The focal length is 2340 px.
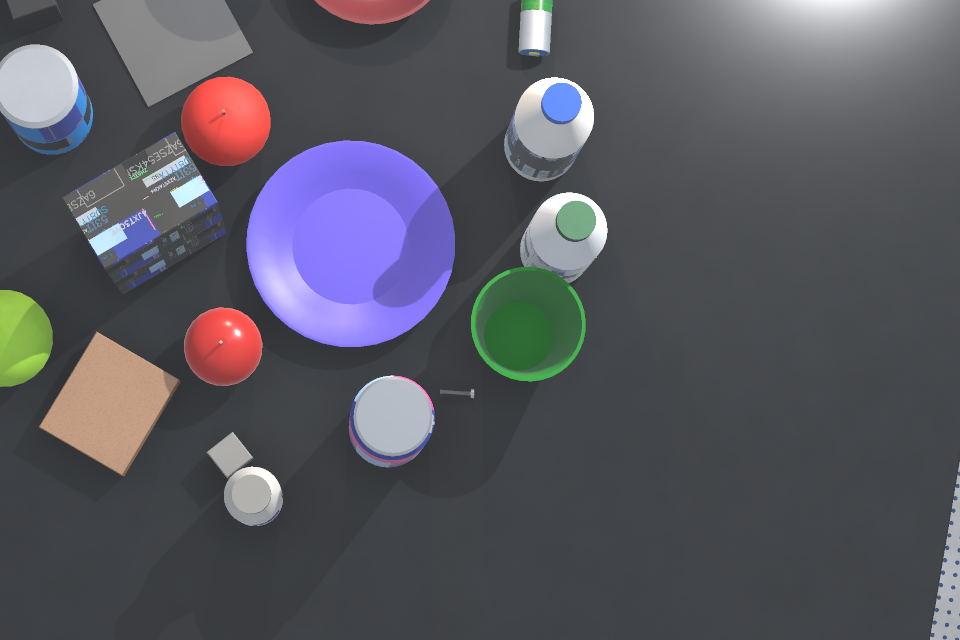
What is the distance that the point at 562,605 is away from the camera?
1913mm

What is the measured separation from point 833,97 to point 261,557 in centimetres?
61.2

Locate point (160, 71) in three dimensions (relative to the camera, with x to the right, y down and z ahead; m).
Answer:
(-0.264, -0.205, 1.937)

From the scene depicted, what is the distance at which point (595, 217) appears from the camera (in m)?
1.779

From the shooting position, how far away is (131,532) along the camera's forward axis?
6.222 ft

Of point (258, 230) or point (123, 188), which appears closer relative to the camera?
point (123, 188)

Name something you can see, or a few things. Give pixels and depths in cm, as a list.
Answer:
- plate [350, 243]: 193.0 cm
- tile [172, 41]: 194.0 cm

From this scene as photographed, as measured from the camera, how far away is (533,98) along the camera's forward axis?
180.9 centimetres

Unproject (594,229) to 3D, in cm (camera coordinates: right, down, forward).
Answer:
(8.8, -7.0, 180.4)

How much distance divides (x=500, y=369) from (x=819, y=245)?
31.3 centimetres

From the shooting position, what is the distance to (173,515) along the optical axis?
1900 mm

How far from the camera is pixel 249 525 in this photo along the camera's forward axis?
190.2 centimetres

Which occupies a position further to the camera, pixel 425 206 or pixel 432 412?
pixel 425 206

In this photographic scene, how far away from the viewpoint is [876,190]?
196.7 centimetres

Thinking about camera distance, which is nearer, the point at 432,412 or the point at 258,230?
the point at 432,412

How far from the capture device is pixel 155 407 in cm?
188.5

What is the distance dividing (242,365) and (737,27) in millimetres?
506

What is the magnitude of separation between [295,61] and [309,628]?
18.39 inches
